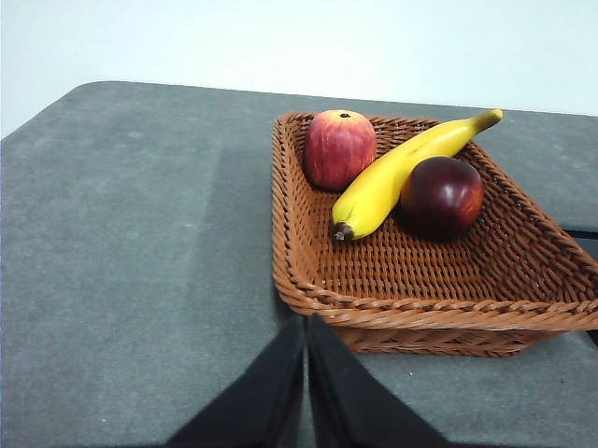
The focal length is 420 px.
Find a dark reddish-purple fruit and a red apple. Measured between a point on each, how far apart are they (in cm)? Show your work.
Dark reddish-purple fruit: at (441, 196), depth ≈ 32.9 cm
Red apple: at (339, 147), depth ≈ 38.0 cm
Gap across the image ≈ 8.8 cm
Depth gap = 38.0 - 32.9 = 5.1 cm
Total distance = √(gap across the image² + depth gap²) = √(8.8² + 5.1²) = 10.2 cm
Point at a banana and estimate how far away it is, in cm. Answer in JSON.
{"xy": [402, 168], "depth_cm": 37.2}
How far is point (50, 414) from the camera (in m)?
0.215
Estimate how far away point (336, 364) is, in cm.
9.1
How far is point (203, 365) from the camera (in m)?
0.248
